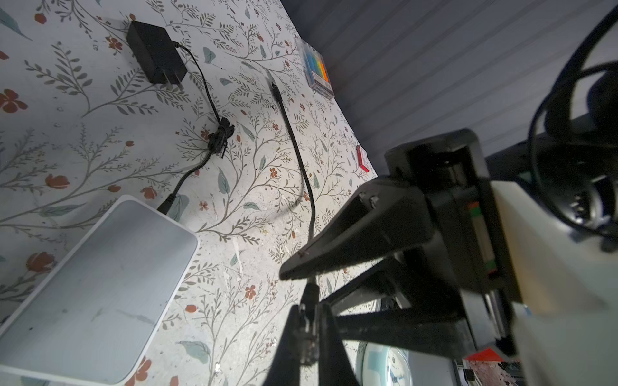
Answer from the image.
**Camera-to-pixel 52,282 range?**
126mm.

**Tell me the distance from the camera to pixel 295,228.**
331mm.

**Give the depth of pixel 482,188 relative to the camera.**
89mm.

**What's the distance from my viewpoint to pixel 302,53?**
577mm.

**dist pixel 522,135 to pixel 154,112?**
773mm.

**Which one is closer up, pixel 87,303 or pixel 154,112?**
Pixel 87,303.

**How far does the camera sit from pixel 522,135?**
547mm.

